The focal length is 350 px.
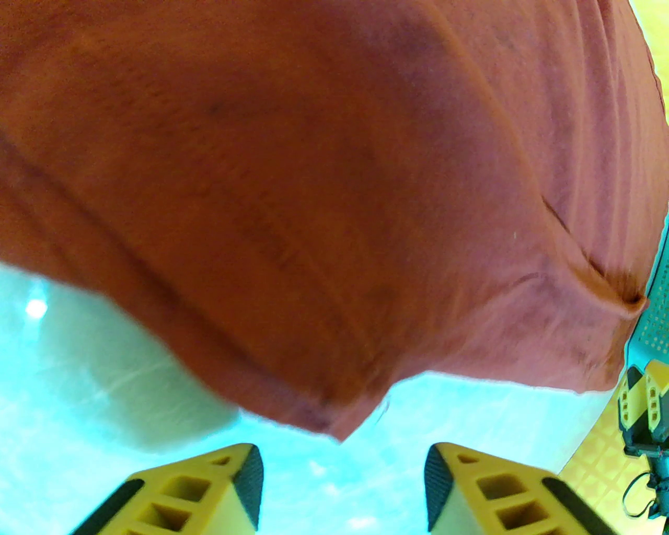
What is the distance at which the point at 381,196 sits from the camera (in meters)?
0.09

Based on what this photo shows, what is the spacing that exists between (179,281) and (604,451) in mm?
831

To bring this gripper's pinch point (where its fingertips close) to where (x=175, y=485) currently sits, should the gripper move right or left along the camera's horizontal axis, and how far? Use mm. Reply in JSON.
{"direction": "left", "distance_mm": 32}

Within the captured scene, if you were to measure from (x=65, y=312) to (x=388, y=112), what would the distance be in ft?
0.32

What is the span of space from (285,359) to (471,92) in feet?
0.32

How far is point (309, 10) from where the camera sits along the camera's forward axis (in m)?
0.07

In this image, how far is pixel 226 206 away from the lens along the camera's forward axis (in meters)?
0.08

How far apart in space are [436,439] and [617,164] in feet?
0.69

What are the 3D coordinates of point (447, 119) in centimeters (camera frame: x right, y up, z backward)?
(3.4, 4.7, -9.3)

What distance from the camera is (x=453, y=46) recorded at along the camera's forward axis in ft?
0.27

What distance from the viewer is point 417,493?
18.2cm

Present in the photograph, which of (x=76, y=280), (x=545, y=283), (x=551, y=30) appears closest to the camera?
(x=76, y=280)

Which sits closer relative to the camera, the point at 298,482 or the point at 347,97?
the point at 347,97

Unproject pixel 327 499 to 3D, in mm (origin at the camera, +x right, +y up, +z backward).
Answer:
(-3, -103, -139)

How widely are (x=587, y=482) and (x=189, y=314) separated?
2.732 feet

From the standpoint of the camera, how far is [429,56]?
0.08 m

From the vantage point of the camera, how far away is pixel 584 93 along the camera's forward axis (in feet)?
0.41

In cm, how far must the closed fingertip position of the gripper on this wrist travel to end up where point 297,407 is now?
1.5

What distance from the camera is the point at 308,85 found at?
2.92 inches

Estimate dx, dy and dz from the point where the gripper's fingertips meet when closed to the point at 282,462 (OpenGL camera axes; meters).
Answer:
(-0.014, -0.022, -0.023)

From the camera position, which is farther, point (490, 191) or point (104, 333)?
point (490, 191)

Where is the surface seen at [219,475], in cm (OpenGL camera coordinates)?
(-2.6, -4.5, -6.8)

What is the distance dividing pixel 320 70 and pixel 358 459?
0.472 ft

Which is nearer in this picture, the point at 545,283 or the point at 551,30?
the point at 551,30

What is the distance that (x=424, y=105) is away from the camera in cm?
8.8

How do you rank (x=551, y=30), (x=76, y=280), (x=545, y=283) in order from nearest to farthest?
(x=76, y=280)
(x=551, y=30)
(x=545, y=283)

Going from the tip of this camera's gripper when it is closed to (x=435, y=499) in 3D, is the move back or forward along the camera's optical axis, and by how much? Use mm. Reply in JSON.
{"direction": "back", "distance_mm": 18}
